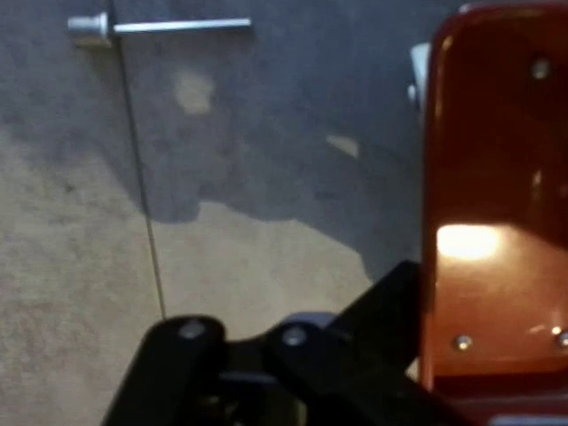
What's the distance between the red cart at column 524, row 173 and the spot at column 483, row 145?
Answer:
1.1 cm
closer to camera: the red cart at column 524, row 173 or the spot at column 246, row 300?
Answer:
The red cart at column 524, row 173
Give me the depth of the thin metal pin at column 169, row 27.
Answer:
15.0 cm
What's the spatial distance between the thin metal pin at column 169, row 27 and the spot at column 246, row 300?
Answer:
7.3 cm
Camera distance of the spot at column 177, row 35?
Answer:
15.3 cm
At what distance from the camera does the spot at column 483, row 145 appear?
Answer:
13.1 cm
Looking at this photo, what's the depth of the spot at column 477, row 235?
Answer:
14.1 cm
